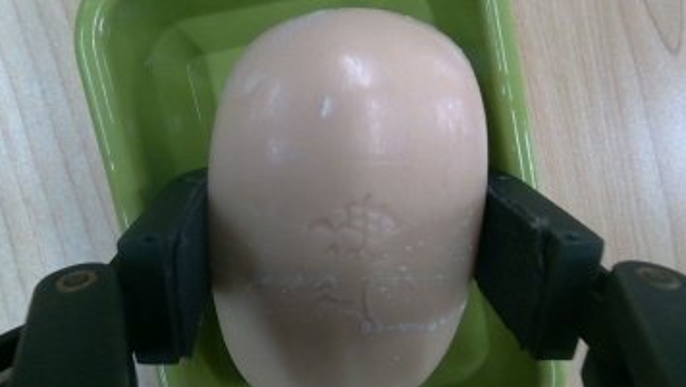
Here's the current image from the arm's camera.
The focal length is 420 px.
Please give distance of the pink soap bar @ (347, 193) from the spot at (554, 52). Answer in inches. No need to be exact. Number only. 4
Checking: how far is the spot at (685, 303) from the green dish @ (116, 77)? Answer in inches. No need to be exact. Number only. 4
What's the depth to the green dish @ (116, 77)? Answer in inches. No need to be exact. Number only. 3
